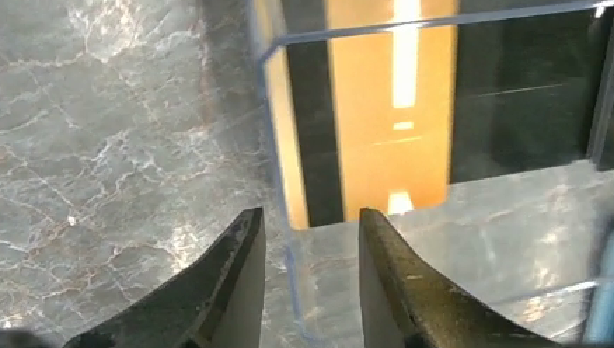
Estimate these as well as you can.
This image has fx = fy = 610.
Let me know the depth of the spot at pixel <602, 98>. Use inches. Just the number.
8.4
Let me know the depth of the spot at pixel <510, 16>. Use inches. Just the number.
7.3
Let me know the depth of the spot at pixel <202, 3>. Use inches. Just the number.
6.9
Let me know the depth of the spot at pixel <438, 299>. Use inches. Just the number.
3.6
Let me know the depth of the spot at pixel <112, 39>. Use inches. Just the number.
7.0
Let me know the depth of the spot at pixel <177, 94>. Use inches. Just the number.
7.5
